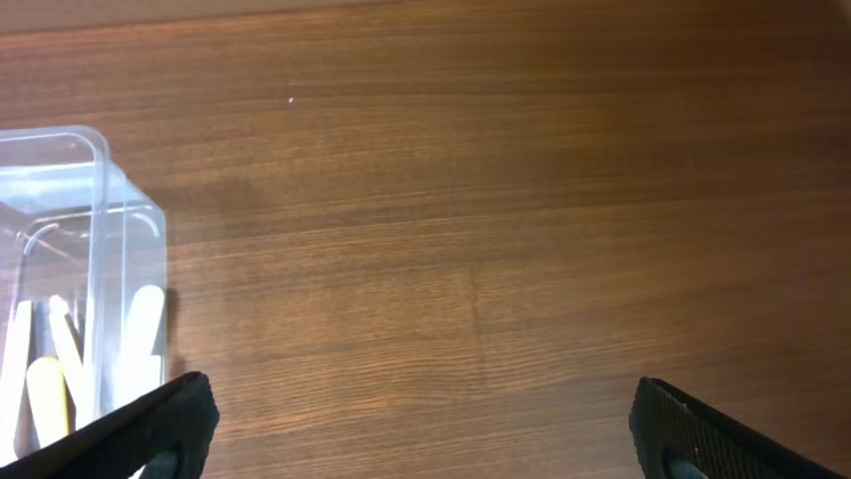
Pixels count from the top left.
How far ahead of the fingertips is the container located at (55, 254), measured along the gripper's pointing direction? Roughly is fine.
The container located at (55, 254): 22 cm.

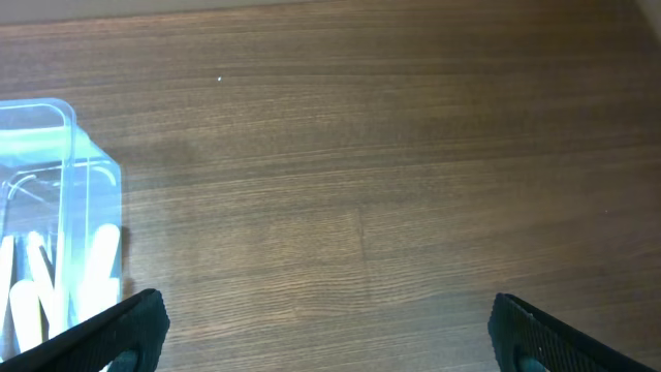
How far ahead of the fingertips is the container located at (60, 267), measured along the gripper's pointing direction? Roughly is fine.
The container located at (60, 267): 11 cm.

